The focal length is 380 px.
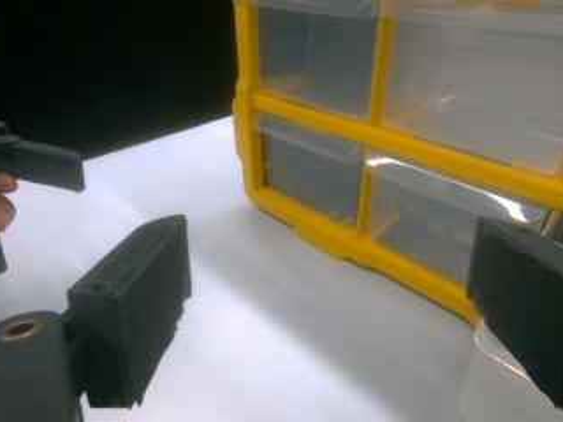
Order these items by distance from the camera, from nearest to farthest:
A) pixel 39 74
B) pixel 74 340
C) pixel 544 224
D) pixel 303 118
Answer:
pixel 74 340
pixel 544 224
pixel 303 118
pixel 39 74

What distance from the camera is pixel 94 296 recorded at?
0.06 meters

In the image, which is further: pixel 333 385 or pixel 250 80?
pixel 250 80

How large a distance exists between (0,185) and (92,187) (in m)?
0.21

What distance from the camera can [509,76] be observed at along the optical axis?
196 millimetres

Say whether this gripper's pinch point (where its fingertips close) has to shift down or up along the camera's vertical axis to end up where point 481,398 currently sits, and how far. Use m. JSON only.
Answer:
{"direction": "down", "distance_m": 0.079}

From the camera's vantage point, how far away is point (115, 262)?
73 mm

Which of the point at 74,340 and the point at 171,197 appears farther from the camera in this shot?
the point at 171,197

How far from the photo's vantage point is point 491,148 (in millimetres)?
216

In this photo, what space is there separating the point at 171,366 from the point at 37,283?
0.484ft

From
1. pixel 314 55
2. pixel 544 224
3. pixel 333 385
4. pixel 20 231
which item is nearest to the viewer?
pixel 544 224

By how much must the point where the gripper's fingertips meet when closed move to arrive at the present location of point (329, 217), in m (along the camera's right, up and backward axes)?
(0.031, 0.001, -0.225)

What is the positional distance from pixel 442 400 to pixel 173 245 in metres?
0.21

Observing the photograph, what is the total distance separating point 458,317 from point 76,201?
1.274ft

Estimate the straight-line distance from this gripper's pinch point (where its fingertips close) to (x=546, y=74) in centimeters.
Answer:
15.7

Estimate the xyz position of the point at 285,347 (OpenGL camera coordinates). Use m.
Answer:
(0.003, -0.092, -0.257)

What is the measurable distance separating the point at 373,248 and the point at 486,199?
0.342 ft

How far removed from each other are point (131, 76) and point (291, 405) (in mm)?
462

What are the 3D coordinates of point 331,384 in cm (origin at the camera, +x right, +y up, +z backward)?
(3.1, -10.6, -23.3)

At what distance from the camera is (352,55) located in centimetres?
25.7

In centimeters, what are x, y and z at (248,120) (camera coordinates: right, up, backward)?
(-2.9, 8.1, -34.4)

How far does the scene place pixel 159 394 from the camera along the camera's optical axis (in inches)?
9.12

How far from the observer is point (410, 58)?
23.0 cm

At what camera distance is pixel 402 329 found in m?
0.27

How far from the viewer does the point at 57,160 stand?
231mm

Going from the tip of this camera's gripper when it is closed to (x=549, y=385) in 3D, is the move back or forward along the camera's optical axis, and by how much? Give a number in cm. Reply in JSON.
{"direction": "back", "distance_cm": 4.5}

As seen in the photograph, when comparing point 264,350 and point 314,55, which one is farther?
point 314,55
